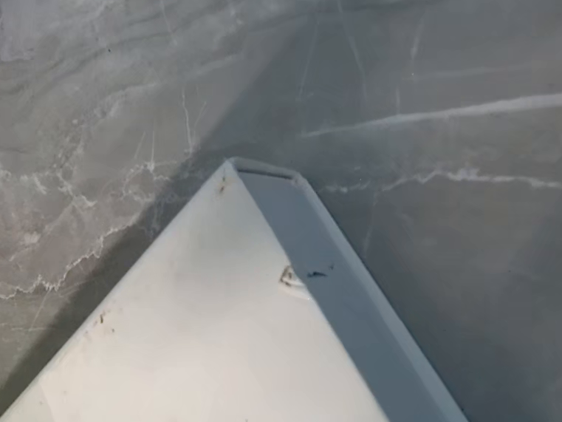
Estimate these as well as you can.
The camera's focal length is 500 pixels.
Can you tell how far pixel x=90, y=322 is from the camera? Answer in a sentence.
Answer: Pixel x=90, y=322 appears at a camera distance of 6.1in.
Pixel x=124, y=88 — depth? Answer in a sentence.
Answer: The depth of pixel x=124, y=88 is 8.4in.
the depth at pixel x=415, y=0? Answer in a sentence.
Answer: The camera is separated from pixel x=415, y=0 by 6.0in.
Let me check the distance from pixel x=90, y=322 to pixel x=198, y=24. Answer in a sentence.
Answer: The actual distance between pixel x=90, y=322 and pixel x=198, y=24 is close to 4.3in.
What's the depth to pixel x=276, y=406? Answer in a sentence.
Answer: The range from the camera to pixel x=276, y=406 is 4.7in.
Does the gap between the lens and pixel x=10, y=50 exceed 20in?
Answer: no
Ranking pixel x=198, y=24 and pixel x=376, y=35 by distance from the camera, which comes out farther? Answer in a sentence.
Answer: Between pixel x=198, y=24 and pixel x=376, y=35, the object deeper in the scene is pixel x=198, y=24.
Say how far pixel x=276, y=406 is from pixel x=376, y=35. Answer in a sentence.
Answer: The actual distance between pixel x=276, y=406 and pixel x=376, y=35 is close to 4.2in.
